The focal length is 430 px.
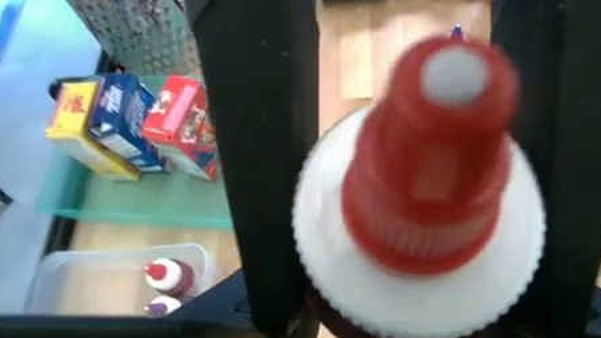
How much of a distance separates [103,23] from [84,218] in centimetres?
24.5

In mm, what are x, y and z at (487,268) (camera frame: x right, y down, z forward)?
(20, 10, 44)

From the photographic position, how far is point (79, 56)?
1922 mm

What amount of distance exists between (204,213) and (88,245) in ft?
0.487

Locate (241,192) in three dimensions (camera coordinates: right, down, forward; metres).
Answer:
(-0.007, 0.003, 0.054)

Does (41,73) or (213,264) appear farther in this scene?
(41,73)

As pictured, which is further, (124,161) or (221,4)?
(124,161)

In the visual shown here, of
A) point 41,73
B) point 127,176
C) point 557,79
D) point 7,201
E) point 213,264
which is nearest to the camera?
point 557,79

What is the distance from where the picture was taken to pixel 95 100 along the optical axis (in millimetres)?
493

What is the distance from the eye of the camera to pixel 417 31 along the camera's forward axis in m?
0.596

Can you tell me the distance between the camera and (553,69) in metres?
0.046

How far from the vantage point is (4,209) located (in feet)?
5.467

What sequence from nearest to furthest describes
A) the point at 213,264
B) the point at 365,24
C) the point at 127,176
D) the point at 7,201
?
the point at 213,264 → the point at 127,176 → the point at 365,24 → the point at 7,201

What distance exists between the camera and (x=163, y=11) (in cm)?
55.6

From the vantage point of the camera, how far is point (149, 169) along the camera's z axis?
56.8 cm

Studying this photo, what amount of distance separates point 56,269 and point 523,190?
55.7 cm

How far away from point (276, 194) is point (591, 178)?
36mm

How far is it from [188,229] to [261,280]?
50.6 cm

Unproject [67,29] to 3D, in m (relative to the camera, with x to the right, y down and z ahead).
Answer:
(-1.028, -0.620, 2.011)

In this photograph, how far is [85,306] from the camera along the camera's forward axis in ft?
1.738

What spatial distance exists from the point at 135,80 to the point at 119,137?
0.232 ft

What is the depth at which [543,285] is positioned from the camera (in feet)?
0.173

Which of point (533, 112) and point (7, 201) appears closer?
point (533, 112)
